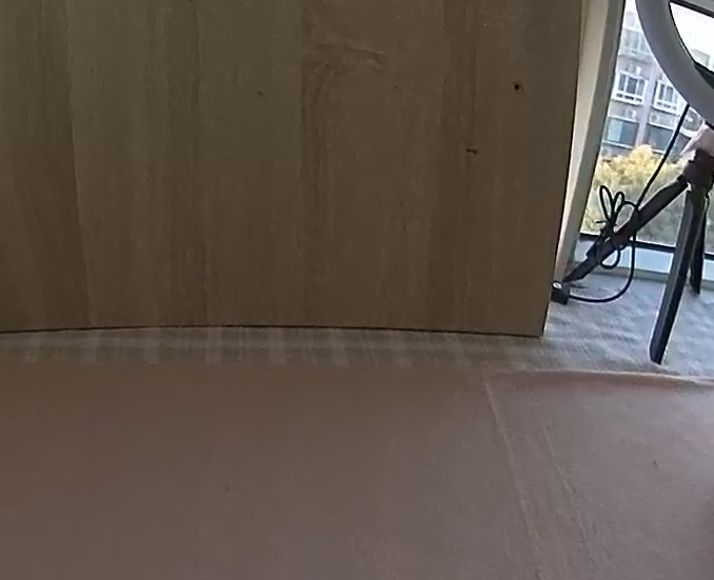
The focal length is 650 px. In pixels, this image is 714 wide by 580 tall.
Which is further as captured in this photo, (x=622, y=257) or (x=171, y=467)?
(x=622, y=257)

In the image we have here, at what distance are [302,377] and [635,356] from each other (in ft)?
1.009

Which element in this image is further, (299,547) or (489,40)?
(489,40)

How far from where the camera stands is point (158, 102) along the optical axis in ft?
1.491

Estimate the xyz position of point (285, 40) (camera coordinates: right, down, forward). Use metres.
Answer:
(-0.044, -0.186, 0.452)

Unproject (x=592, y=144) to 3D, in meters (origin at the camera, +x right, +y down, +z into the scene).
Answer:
(0.225, -0.148, 0.586)

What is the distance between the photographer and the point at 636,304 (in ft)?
2.106

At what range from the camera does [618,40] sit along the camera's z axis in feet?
1.758

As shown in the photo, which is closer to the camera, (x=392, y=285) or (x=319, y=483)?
(x=319, y=483)

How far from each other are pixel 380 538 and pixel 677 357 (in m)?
0.376

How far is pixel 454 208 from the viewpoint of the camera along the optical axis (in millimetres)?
511

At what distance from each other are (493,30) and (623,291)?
1.073 ft

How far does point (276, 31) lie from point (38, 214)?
23.0 cm

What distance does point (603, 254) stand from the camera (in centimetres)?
62.9

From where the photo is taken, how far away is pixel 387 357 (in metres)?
0.506

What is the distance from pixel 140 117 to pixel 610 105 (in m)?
0.449

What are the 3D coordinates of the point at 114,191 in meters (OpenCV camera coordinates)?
(-0.181, -0.082, 0.471)

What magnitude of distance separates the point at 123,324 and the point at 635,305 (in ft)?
1.637

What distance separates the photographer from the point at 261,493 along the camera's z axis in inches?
14.62

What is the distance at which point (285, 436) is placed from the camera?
41.6cm

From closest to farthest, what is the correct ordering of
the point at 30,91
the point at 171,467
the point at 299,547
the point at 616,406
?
the point at 299,547
the point at 171,467
the point at 30,91
the point at 616,406

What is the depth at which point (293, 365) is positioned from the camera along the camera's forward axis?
0.484m

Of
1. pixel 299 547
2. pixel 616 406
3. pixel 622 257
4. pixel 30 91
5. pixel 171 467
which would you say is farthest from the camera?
pixel 622 257
